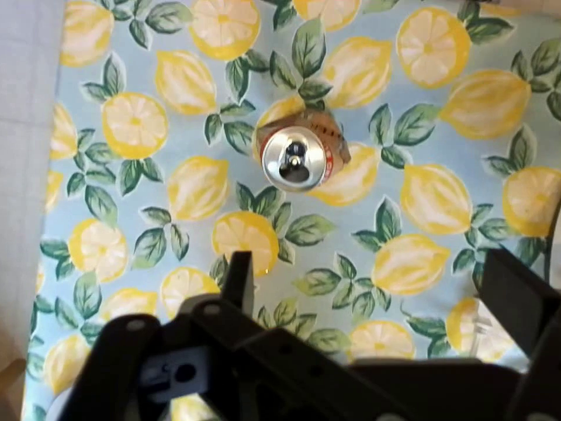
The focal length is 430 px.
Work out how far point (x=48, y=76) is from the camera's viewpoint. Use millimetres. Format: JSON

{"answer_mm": 1260}

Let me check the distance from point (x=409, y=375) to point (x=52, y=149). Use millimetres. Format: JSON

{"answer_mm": 525}

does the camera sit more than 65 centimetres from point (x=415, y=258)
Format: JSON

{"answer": false}

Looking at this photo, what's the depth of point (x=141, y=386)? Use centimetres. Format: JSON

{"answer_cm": 9.2}

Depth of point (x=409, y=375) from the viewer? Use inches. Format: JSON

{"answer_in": 3.6}

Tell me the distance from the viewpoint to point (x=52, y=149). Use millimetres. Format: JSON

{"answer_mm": 512}

